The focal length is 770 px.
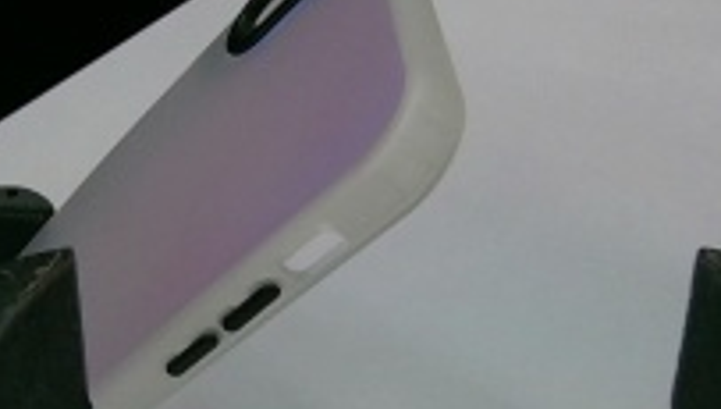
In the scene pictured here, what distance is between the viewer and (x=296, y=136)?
10.8cm

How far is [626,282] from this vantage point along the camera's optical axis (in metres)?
0.255

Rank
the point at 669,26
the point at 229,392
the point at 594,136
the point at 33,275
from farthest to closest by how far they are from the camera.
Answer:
the point at 669,26
the point at 594,136
the point at 229,392
the point at 33,275

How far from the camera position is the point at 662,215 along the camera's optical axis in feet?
0.901

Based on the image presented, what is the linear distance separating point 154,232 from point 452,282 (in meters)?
0.160

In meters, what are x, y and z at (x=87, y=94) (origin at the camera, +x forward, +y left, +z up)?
(0.467, 0.168, 0.068)

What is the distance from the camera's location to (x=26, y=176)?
0.410 metres

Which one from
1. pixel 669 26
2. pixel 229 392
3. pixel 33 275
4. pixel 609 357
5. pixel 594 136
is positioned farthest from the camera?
pixel 669 26

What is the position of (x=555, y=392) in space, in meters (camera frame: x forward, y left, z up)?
(0.230, -0.057, -0.056)

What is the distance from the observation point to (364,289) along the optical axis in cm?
28.2

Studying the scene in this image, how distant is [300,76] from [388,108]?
0.029 m

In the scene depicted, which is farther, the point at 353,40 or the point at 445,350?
the point at 445,350

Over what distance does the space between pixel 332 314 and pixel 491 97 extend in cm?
13.6

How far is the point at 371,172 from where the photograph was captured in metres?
0.091

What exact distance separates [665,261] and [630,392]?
5.4 cm

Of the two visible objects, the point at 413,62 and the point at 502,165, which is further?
the point at 502,165

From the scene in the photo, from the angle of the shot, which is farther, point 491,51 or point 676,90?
point 491,51

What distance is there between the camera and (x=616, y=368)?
231 mm

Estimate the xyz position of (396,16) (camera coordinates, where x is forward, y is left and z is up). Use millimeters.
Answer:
(105, -5, 25)

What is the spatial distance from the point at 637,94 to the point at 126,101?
0.279m

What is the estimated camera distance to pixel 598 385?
0.228 metres

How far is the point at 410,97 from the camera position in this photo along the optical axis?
0.091 m
